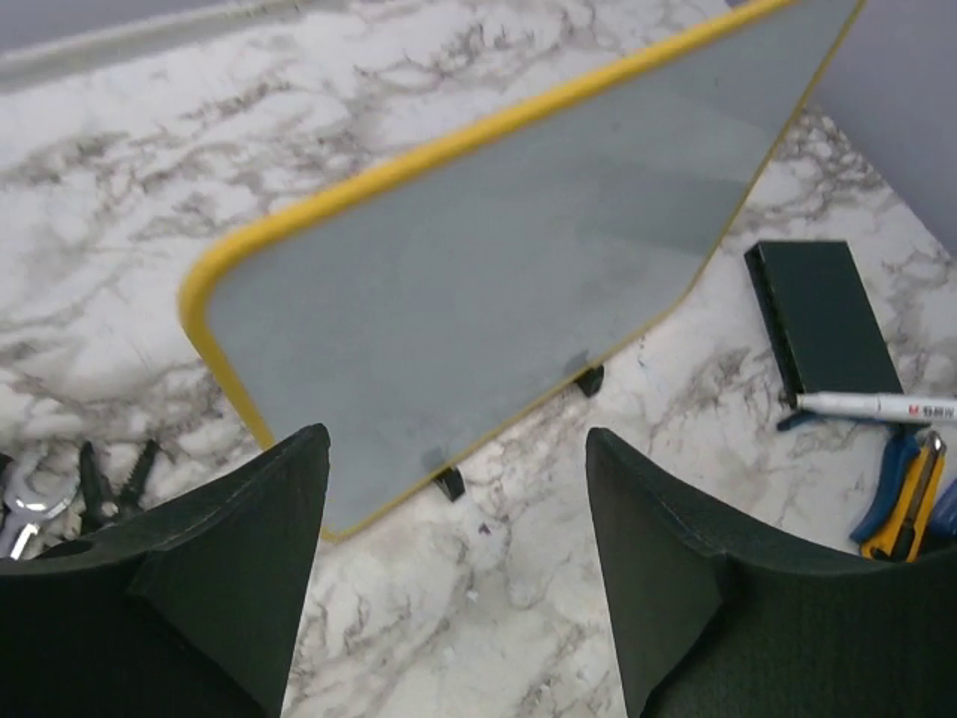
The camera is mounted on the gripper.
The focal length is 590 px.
Tell me the gap between the fingertips and the large pale grey whiteboard at (404, 310). Report lengths in centimeters.
Around 9.3 centimeters
